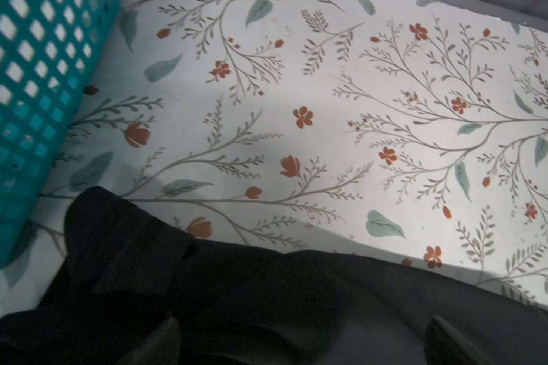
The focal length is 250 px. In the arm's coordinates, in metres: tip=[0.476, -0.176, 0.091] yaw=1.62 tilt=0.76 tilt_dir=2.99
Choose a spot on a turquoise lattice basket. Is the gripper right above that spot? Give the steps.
Turquoise lattice basket: at (28, 22)
Going straight down, the gripper lands at: (277, 305)
Gap right in the picture ~ -0.116 m
Gap up in the picture ~ 0.118 m
Picture right, in the arm's axes = (cos(yaw), sin(yaw)) = (cos(1.62), sin(1.62)) = (-0.049, 0.999)
Picture up, in the arm's axes = (-sin(yaw), cos(yaw)) = (-0.999, -0.049)
Move = gap right * picture right + gap up * picture up = -0.116 * (-0.049, 0.999) + 0.118 * (-0.999, -0.049) = (-0.112, -0.122) m
Target = tip + move = (0.476, -0.176) + (-0.112, -0.122) = (0.364, -0.298) m
Distance to move = sqrt((-0.112)**2 + (-0.122)**2) = 0.166 m
Lined up (within 0.02 m)? 0.166 >= 0.02, so no
